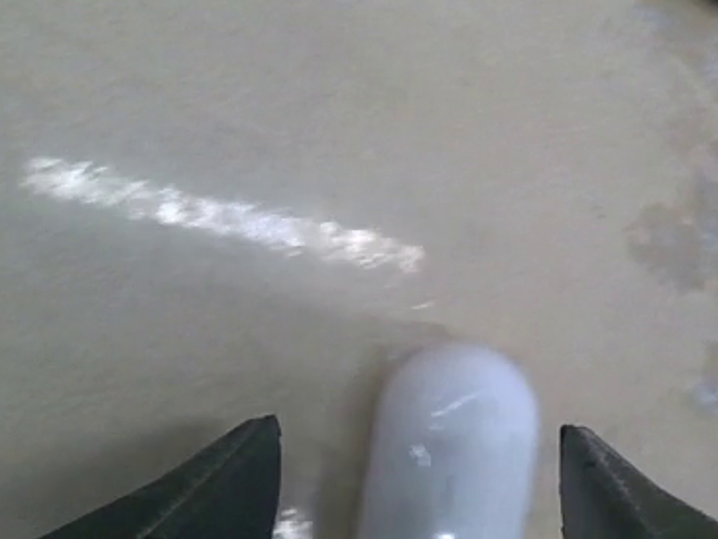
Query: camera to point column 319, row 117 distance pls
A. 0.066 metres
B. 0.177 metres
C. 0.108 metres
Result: B
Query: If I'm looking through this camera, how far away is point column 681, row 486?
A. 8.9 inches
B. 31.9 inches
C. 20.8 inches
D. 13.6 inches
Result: A
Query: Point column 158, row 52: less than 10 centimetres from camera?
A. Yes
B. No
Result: B
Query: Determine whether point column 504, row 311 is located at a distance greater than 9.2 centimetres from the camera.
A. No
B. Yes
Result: B
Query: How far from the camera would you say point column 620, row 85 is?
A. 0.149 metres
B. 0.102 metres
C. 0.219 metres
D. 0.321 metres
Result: C
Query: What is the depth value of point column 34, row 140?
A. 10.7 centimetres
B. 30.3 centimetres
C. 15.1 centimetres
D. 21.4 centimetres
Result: C
